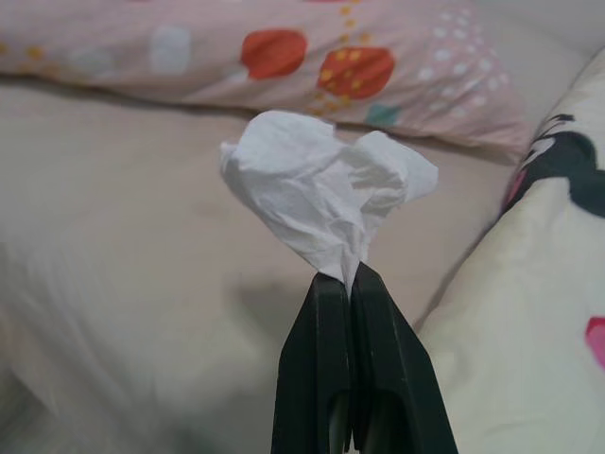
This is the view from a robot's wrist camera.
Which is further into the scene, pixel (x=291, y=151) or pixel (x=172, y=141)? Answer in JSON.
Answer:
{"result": "pixel (x=172, y=141)"}
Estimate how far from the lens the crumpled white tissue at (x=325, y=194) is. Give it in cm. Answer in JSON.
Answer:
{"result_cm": 9.9}
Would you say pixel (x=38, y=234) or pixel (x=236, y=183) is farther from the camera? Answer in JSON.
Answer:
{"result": "pixel (x=38, y=234)"}
